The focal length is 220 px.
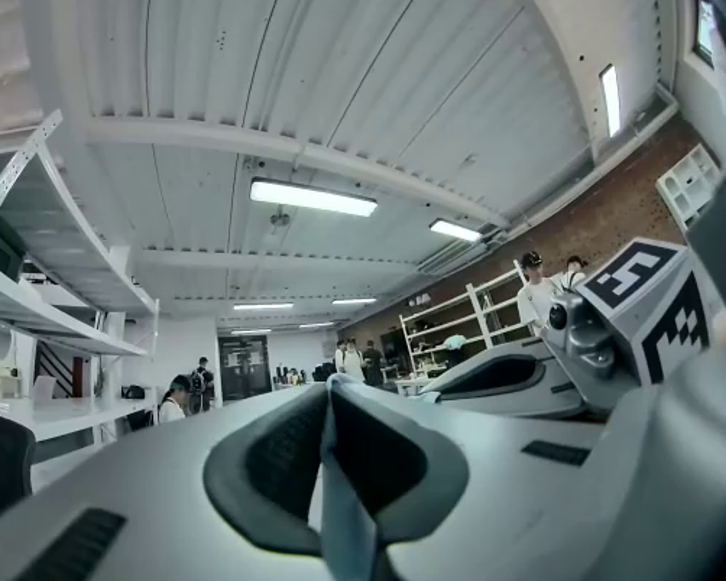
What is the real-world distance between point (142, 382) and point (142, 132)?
533.1 cm

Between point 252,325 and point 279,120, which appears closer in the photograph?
point 279,120

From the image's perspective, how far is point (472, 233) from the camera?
3.16m

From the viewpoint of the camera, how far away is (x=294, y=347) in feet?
16.81

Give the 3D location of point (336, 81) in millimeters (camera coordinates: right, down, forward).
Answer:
(-126, -1445, 1125)

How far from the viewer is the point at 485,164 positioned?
7.566 ft

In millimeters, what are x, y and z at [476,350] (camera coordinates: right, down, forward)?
(2212, 1172, 4093)

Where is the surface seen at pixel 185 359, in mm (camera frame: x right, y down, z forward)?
(-4048, 1726, 4012)

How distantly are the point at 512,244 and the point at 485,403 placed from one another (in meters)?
4.80

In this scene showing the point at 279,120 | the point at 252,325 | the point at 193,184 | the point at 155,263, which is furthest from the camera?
the point at 252,325

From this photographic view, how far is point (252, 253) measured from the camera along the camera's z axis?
2.91 meters

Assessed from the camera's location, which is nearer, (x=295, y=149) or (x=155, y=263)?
(x=295, y=149)

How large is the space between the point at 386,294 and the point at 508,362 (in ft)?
16.80

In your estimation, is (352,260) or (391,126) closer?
(391,126)

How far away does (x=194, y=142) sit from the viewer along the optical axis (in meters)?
1.01

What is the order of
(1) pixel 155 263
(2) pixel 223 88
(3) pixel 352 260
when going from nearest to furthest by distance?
(2) pixel 223 88
(1) pixel 155 263
(3) pixel 352 260

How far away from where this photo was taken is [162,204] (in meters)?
1.55

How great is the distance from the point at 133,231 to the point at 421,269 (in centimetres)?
490.8

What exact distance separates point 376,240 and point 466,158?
177.7cm

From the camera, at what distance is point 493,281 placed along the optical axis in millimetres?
3826

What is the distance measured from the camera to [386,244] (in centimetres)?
373.2

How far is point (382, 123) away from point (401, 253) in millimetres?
2792

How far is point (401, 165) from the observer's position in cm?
207.6
